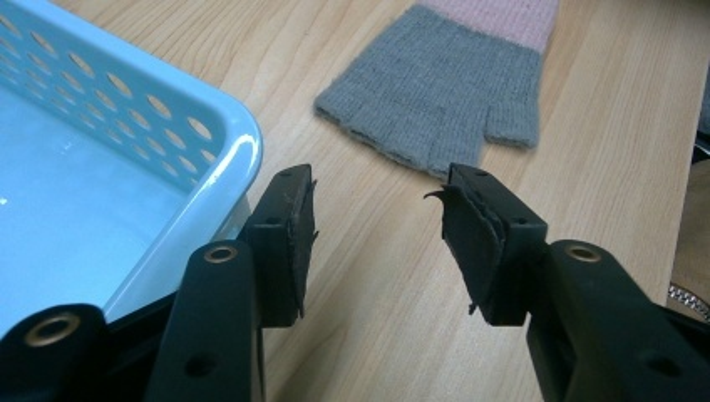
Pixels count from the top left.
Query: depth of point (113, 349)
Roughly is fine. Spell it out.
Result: six centimetres
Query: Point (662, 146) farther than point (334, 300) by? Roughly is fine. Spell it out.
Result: six centimetres
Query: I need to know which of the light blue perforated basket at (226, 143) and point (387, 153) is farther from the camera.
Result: point (387, 153)
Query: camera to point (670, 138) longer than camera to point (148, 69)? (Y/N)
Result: Y
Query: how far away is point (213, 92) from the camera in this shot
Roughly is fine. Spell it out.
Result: nine centimetres
